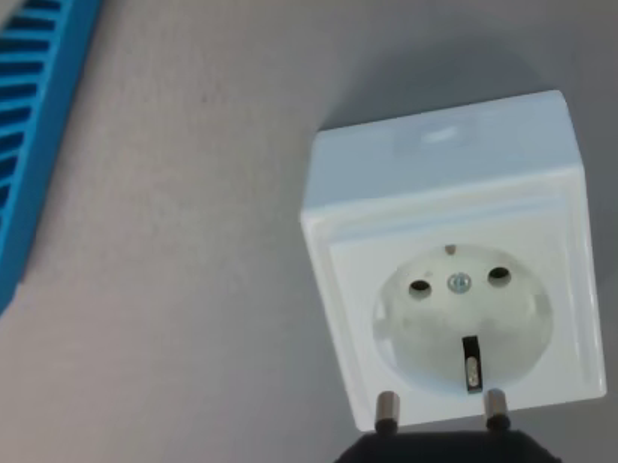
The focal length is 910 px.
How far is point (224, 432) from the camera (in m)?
0.278
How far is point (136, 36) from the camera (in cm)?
21.8
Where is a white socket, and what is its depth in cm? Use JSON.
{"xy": [445, 217], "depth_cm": 19.0}
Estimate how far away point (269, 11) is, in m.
0.215
